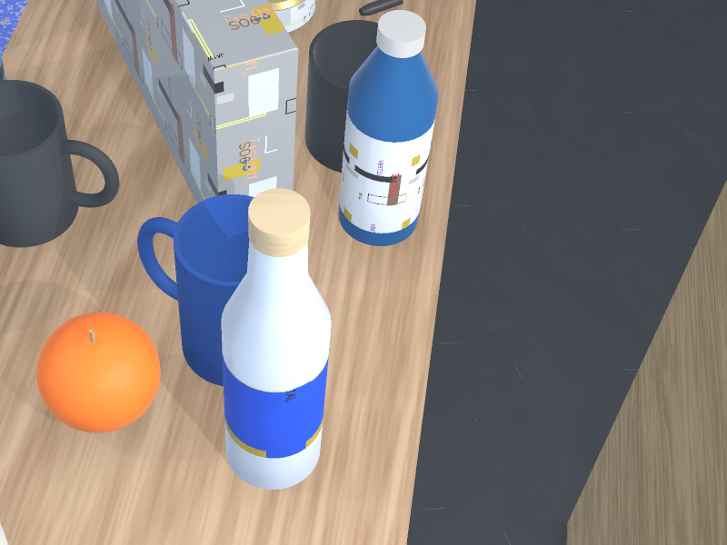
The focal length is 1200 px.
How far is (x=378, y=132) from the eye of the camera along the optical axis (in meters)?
0.78

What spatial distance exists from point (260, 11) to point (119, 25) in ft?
0.75

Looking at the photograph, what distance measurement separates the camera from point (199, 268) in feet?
2.56

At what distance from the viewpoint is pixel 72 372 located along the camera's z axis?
2.335 feet

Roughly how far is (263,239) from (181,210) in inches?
12.36

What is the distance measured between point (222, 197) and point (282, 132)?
0.244 feet

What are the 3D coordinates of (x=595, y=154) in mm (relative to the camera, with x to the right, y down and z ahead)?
(416, -211, 2150)

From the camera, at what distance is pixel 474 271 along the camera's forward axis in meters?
1.97

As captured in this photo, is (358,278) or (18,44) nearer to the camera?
(358,278)

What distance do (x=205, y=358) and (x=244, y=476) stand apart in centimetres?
8.1

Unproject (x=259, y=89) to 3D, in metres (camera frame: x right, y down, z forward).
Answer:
(-0.065, -0.114, 0.750)

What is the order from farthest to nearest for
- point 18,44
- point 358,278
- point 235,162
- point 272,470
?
point 18,44
point 358,278
point 235,162
point 272,470

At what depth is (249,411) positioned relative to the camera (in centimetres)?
67.7

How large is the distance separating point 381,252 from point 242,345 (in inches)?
9.84

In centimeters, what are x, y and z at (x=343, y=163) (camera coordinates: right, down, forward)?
(-1.4, -7.6, 83.5)

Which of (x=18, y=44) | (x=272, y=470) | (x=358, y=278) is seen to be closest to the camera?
(x=272, y=470)

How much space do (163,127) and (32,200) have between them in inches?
5.34

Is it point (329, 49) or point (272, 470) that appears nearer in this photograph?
point (272, 470)

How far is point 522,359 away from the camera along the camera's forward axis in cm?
186.7

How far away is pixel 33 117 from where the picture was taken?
843 mm

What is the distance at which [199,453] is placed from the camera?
75.7 cm

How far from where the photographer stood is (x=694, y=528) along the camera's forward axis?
3.506ft
